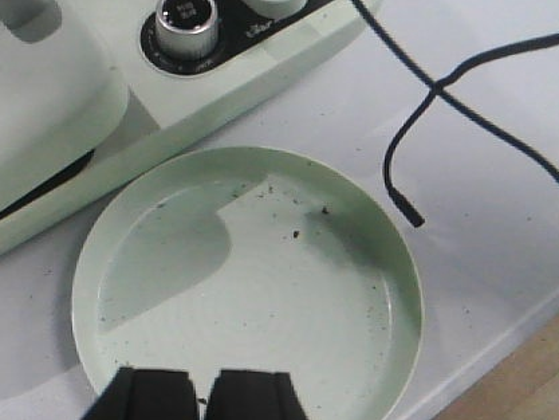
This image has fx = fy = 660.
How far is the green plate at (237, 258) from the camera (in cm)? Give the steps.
True span ≈ 18.3 cm
Opposite edges: (86, 243), (420, 332)
Span in pixels = √((420 − 86)² + (332 − 243)²) = 346 px
Depth = focal length × true span ÷ span in pixels = 660 × 18.3 ÷ 346 = 34.9 cm
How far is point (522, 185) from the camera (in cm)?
39.6
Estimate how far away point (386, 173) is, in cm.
39.7
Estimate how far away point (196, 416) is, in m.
0.099
